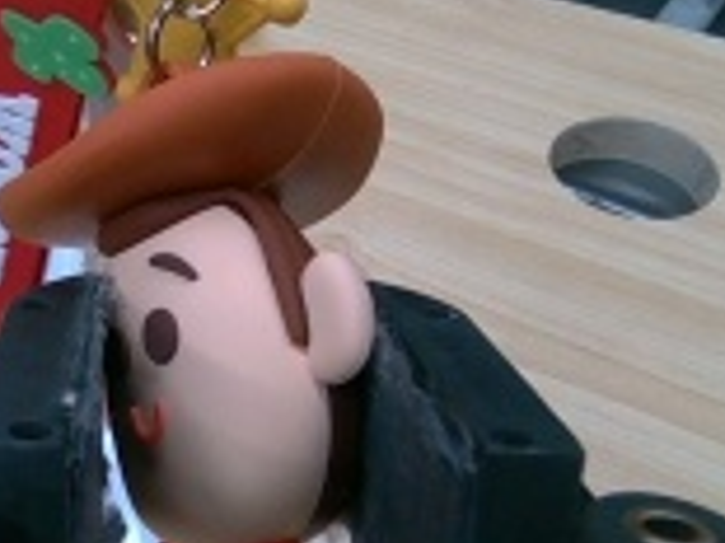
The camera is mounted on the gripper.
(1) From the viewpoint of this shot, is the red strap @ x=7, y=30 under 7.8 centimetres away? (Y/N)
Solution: N
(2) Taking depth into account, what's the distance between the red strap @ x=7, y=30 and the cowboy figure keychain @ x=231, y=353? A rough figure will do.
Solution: Looks like 4 centimetres.
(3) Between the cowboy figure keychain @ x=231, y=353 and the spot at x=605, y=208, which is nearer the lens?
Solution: The cowboy figure keychain @ x=231, y=353 is in front.
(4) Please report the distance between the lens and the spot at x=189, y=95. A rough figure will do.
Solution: Its depth is about 9 centimetres.
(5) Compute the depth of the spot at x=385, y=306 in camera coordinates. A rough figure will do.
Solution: Approximately 10 centimetres.
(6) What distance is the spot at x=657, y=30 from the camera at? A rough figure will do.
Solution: The depth is 40 centimetres.
